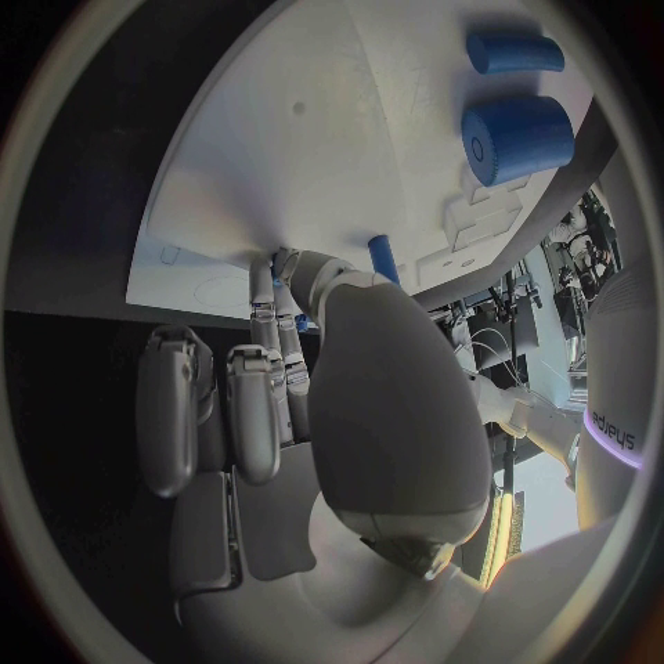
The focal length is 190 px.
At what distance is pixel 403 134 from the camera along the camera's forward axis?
6.7 centimetres

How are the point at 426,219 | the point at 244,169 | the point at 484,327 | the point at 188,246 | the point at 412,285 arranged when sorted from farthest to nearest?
the point at 484,327 → the point at 412,285 → the point at 426,219 → the point at 188,246 → the point at 244,169

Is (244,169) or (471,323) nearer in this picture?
(244,169)

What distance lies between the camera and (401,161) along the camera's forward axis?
81 mm

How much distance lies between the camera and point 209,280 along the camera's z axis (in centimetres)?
14.2

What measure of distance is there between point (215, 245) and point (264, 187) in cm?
5.0

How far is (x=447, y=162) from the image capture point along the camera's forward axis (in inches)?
3.20

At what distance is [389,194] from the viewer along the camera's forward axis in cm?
10.4

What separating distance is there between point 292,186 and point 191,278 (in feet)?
0.355

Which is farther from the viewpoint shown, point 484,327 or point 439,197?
point 484,327

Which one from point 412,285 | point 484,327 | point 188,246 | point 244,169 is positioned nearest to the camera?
point 244,169

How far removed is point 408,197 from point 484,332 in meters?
1.624

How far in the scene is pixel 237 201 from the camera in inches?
3.28

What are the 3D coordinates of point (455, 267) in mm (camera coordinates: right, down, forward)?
(191, -76, 232)

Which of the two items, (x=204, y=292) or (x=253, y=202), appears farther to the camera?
(x=204, y=292)

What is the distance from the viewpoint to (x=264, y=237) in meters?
0.116

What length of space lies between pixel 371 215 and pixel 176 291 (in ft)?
0.569

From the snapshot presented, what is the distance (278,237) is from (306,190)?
37 millimetres

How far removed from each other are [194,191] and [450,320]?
6.062 feet

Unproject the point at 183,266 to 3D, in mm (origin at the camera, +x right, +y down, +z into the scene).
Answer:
(-108, -40, 114)

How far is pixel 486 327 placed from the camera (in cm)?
118.0

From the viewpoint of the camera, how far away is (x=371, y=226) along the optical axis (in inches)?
5.16

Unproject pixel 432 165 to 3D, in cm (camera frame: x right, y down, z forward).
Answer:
(6.3, -7.9, 8.4)
